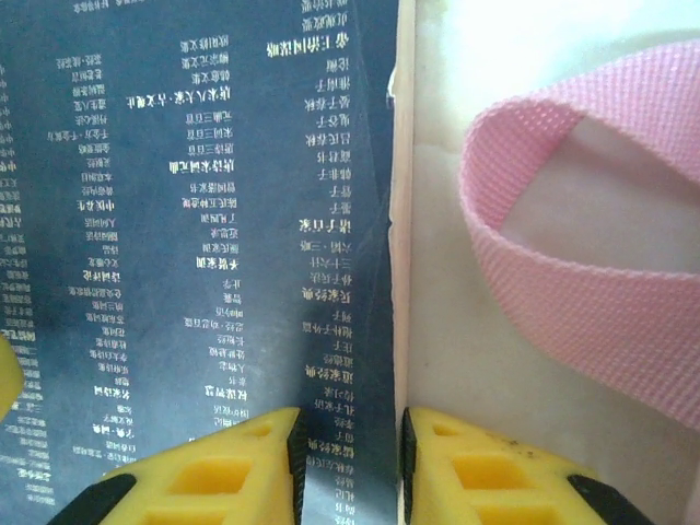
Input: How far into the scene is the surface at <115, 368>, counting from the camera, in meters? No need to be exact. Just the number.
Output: 0.10
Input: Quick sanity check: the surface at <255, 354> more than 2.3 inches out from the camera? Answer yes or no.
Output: yes
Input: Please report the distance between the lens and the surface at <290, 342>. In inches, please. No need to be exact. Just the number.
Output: 4
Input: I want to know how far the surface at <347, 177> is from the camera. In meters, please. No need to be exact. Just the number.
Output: 0.08
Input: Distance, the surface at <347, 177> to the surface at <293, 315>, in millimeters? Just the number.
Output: 30
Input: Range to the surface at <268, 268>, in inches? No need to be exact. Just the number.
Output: 4
